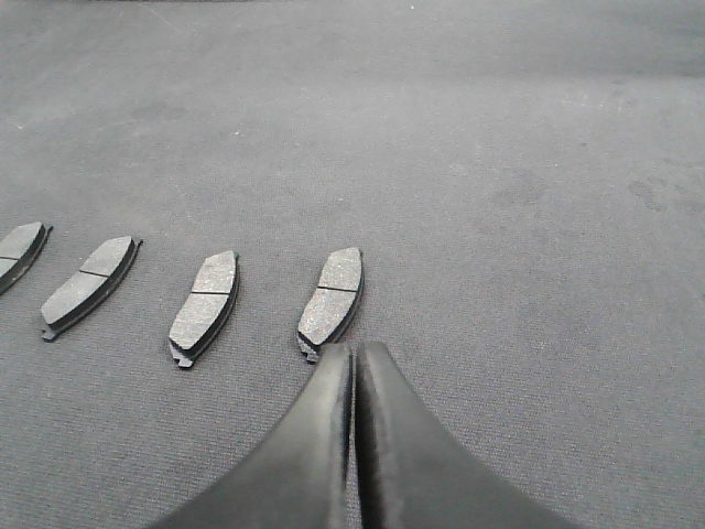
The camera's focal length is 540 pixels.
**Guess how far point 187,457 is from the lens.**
0.343m

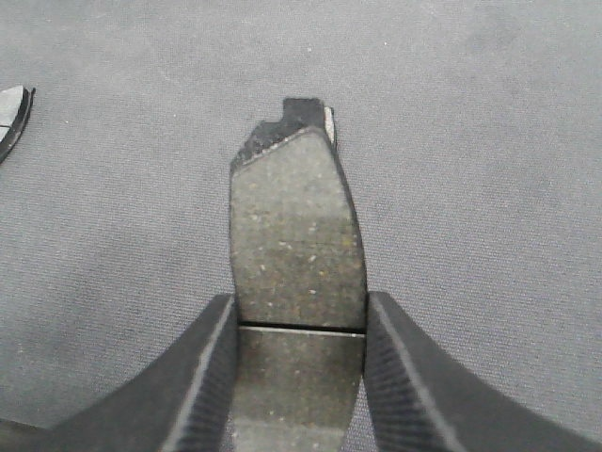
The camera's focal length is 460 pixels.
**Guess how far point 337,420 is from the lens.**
0.119m

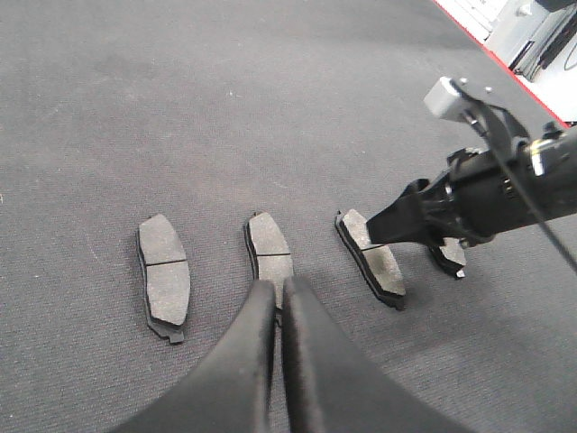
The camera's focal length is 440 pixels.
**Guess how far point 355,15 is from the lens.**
0.822m

